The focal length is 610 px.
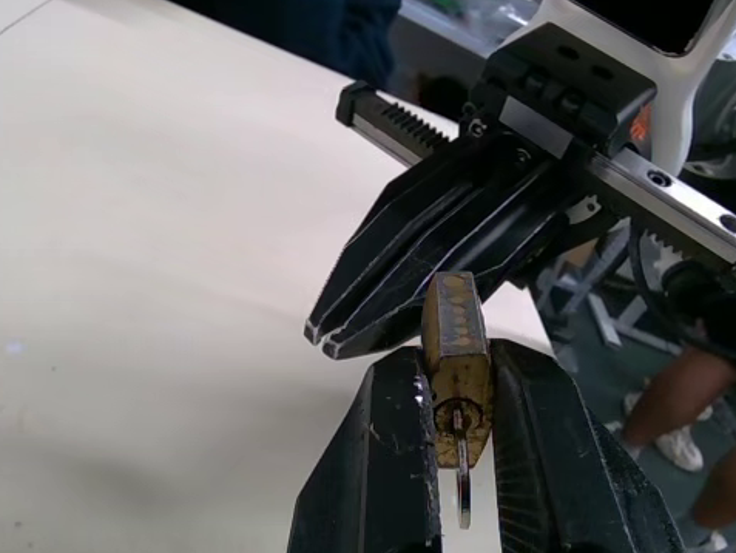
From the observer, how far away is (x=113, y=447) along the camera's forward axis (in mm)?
206

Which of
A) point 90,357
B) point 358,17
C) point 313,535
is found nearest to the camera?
point 313,535

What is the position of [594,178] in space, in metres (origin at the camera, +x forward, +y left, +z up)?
(0.142, -0.053, 0.023)

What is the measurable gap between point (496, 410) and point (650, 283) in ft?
0.831

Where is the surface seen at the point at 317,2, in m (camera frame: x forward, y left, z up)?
(0.641, 0.051, 0.280)

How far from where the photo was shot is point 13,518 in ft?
0.576

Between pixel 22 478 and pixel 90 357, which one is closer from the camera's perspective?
pixel 22 478

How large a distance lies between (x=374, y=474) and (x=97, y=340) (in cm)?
20.3

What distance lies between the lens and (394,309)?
11.4 centimetres

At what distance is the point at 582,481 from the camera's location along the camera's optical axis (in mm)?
61

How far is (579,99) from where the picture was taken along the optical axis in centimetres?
13.9

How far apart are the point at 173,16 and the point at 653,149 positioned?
1.651 feet

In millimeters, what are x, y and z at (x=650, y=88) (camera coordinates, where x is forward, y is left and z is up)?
(142, -67, 44)

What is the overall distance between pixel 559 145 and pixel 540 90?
13mm

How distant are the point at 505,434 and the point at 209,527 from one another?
0.149m

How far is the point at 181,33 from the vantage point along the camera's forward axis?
0.528 meters

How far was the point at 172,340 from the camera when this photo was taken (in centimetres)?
25.4

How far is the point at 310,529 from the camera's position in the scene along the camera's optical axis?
2.46 inches

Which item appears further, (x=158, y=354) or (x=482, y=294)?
(x=158, y=354)

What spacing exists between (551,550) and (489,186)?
0.097 m

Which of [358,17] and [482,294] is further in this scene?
[358,17]

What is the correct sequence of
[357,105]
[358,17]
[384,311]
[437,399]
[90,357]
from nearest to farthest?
1. [437,399]
2. [384,311]
3. [357,105]
4. [90,357]
5. [358,17]

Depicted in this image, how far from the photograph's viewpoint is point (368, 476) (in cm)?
6.5
